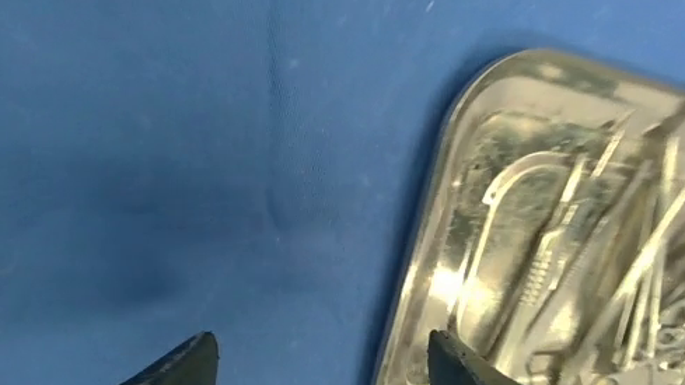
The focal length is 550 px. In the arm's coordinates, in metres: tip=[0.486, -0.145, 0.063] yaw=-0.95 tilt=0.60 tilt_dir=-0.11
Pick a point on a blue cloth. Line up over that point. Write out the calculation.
Blue cloth: pixel (168, 111)
Where the gripper would land: (277, 276)
Gap right in the picture ~ -0.029 m
Gap up in the picture ~ 0.056 m
Picture right, in the arm's axes = (cos(yaw), sin(yaw)) = (cos(-0.95), sin(-0.95)) = (0.582, -0.813)
Picture up, in the arm's axes = (-sin(yaw), cos(yaw)) = (0.813, 0.582)
Move = gap right * picture right + gap up * picture up = -0.029 * (0.582, -0.813) + 0.056 * (0.813, 0.582) = (0.029, 0.056) m
Goal = tip + move = (0.486, -0.145) + (0.029, 0.056) = (0.515, -0.089) m
Distance to move = sqrt(0.029**2 + 0.056**2) = 0.063 m
Lined up before the move (within 0.02 m)? 0.063 >= 0.02, so no
